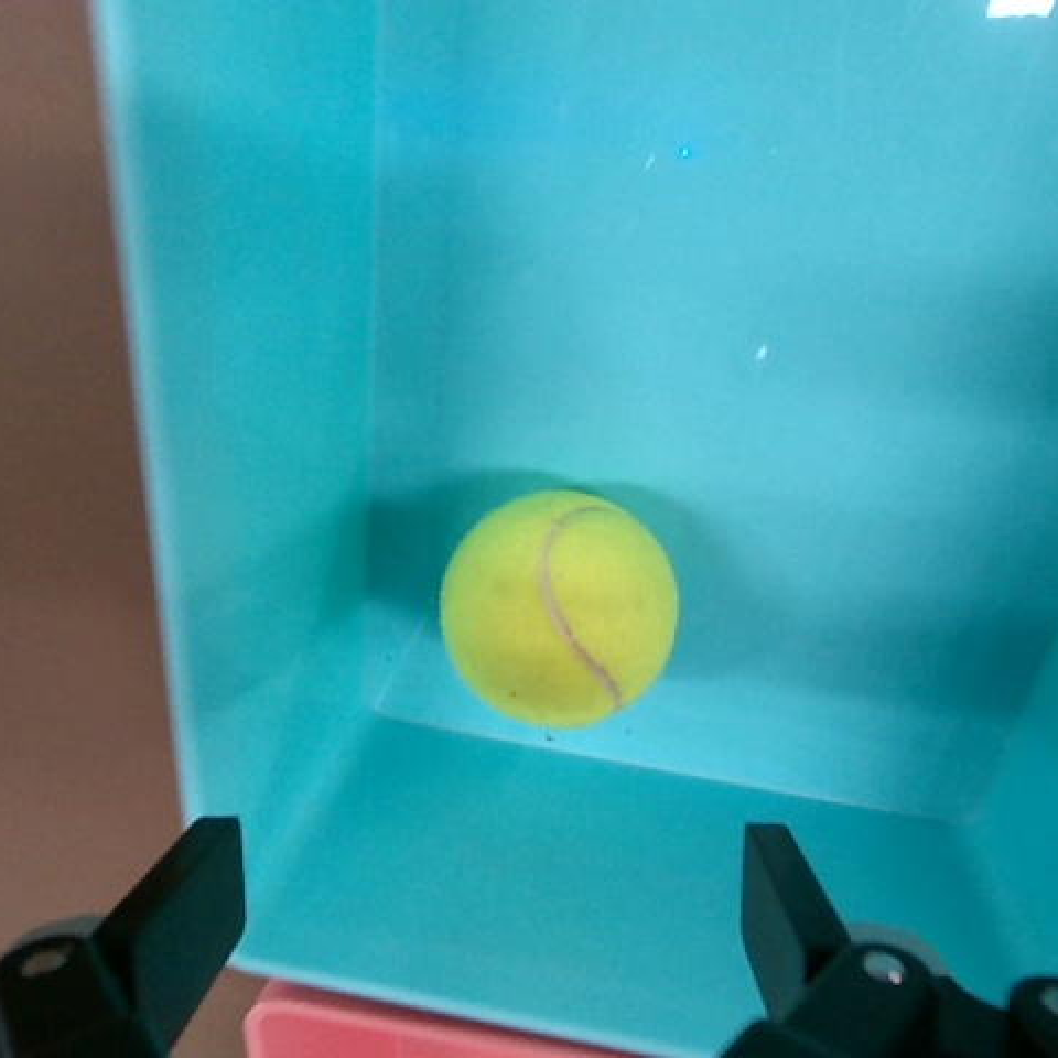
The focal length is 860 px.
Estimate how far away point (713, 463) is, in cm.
24.3
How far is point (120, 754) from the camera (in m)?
0.33
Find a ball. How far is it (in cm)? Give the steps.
Pixel: (563, 609)
Edge pixels: (474, 525), (643, 694)
Size in pixels = sqrt((643 - 474)**2 + (694 - 525)**2) = 239 px
Real size ~ 6.0 cm
Depth = focal length * real size / size in pixels = 860 * 6.0 / 239 = 21.6 cm
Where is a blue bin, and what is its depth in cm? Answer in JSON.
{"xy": [836, 331], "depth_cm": 22.2}
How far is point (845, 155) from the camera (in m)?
0.20
